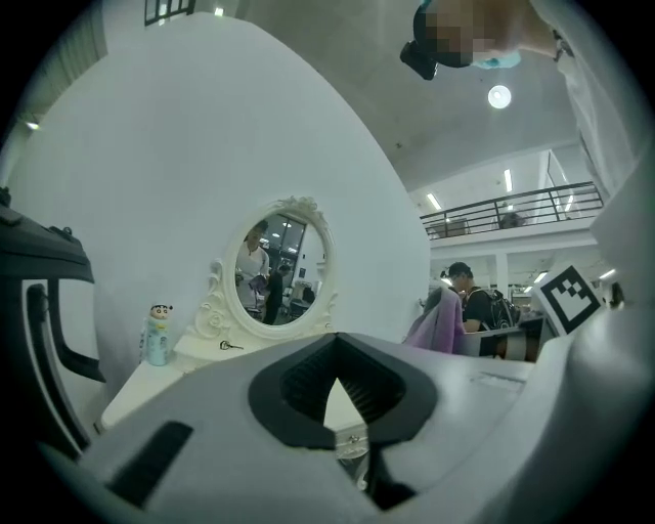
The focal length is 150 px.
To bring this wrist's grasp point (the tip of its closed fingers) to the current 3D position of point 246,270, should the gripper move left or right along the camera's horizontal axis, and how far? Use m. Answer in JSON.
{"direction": "left", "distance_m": 0.372}

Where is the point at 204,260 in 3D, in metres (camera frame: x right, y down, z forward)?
(-0.494, -0.002, 0.507)

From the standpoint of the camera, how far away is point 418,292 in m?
1.51

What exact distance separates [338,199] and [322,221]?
21.6cm

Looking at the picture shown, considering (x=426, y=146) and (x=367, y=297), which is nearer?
(x=367, y=297)

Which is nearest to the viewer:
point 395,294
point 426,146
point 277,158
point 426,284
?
point 277,158

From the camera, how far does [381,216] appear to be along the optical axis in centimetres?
117.5

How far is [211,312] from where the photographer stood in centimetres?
50.3

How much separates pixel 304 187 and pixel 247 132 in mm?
430

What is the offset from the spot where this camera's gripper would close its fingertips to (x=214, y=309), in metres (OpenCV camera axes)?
(-0.465, 0.139, 0.401)

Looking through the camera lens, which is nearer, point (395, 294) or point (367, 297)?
point (367, 297)

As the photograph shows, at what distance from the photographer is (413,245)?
1514 millimetres

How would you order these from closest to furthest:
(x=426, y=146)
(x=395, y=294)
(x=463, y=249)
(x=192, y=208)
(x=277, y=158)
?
(x=192, y=208) → (x=277, y=158) → (x=395, y=294) → (x=463, y=249) → (x=426, y=146)

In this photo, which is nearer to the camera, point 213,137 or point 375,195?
point 213,137

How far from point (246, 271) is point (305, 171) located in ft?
2.03

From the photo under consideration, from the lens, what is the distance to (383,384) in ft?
0.21

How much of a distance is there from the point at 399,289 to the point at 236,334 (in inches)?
47.89

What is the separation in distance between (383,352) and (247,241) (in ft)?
2.27

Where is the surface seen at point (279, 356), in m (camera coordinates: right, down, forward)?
(-0.028, 0.053, 0.075)

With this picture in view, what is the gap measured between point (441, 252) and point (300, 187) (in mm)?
3551

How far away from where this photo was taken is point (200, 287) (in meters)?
0.49

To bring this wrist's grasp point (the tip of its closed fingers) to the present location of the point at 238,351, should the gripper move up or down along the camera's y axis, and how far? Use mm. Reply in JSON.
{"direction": "down", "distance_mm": 305}

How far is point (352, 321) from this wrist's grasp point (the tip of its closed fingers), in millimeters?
865

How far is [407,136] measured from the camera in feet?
11.24

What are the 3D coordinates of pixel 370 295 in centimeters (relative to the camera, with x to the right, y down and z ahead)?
(27.5, 23.5, 102.3)

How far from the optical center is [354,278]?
0.94 meters

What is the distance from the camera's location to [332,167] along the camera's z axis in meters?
0.91
